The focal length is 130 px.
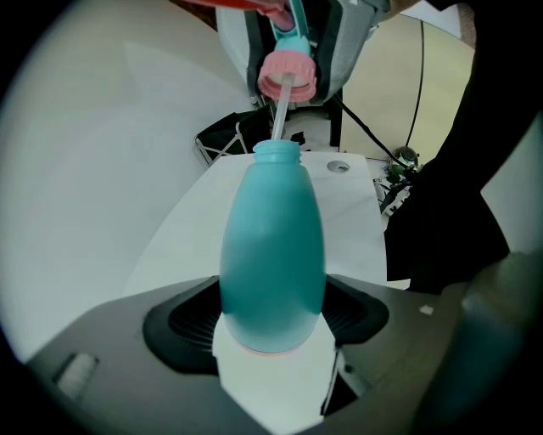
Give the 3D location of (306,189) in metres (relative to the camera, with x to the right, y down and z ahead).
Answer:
(0.018, -0.013, 0.062)

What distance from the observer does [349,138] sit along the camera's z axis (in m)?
1.324

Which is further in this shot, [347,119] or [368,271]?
[347,119]

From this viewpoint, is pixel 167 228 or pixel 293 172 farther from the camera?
pixel 167 228

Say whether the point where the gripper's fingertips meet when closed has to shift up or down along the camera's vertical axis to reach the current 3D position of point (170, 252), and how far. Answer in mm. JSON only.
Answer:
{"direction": "down", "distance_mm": 47}

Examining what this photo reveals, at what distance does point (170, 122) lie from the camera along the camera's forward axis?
751 millimetres

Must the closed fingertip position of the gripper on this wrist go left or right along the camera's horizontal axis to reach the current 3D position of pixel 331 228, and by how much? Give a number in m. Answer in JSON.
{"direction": "right", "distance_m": 0.108}

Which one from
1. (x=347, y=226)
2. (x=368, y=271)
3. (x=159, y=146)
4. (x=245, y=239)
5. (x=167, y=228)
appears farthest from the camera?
(x=159, y=146)

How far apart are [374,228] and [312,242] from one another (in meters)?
0.236

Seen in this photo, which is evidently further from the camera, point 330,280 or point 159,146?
point 159,146

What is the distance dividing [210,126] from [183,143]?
0.343 meters

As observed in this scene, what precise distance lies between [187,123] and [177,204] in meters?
1.014

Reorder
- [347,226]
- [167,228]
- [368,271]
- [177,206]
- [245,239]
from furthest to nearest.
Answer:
[177,206], [167,228], [347,226], [368,271], [245,239]

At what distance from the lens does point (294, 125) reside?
265.1cm

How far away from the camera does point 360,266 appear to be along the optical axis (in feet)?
0.589

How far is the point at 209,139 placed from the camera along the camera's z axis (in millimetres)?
951

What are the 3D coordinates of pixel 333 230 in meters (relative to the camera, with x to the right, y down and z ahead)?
(0.120, 0.029, 0.229)

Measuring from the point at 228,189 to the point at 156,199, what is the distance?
34.49 inches

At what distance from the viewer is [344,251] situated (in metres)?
0.201

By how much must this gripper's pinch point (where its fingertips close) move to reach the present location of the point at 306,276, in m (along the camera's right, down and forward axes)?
(0.010, -0.023, -0.051)

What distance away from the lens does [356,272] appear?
17.6 centimetres

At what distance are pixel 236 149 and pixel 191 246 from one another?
92.1cm

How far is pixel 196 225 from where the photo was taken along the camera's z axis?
1.051 feet

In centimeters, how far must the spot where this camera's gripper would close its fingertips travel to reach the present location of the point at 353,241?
17.1

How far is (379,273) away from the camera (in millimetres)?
163

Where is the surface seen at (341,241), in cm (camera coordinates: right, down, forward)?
(12.8, 4.8, 21.3)

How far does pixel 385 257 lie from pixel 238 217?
0.253m
